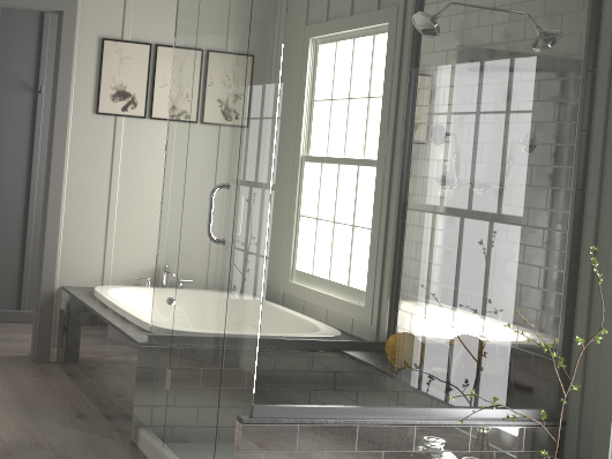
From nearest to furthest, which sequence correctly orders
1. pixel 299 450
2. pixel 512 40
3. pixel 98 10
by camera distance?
pixel 299 450, pixel 512 40, pixel 98 10

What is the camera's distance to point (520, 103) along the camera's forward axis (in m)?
3.79

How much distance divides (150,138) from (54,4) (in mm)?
1003

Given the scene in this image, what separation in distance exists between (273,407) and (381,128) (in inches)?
39.9

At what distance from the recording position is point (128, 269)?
20.3 ft

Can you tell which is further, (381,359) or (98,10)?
(98,10)

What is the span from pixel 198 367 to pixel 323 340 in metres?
0.64

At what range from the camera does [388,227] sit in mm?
3610

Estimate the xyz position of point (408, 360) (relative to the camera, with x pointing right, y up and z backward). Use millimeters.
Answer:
(344, -452, -3691)

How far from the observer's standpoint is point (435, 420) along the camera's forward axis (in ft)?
12.2

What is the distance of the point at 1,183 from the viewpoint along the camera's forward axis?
7.08 m

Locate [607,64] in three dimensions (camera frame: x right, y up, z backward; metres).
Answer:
(1.05, 0.59, -3.79)

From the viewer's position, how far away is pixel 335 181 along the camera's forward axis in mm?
3511

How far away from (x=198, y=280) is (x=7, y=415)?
1.42 m

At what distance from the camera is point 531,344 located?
3899 millimetres

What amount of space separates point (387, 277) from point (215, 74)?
1.04m

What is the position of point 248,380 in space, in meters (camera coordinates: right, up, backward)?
(-0.20, -0.51, -3.50)

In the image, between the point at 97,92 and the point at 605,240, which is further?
the point at 97,92

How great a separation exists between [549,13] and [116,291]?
10.1 feet

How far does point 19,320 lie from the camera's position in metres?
7.20

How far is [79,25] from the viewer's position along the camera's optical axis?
5.92m

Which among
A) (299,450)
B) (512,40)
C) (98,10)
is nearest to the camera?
(299,450)

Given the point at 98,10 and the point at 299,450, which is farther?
the point at 98,10
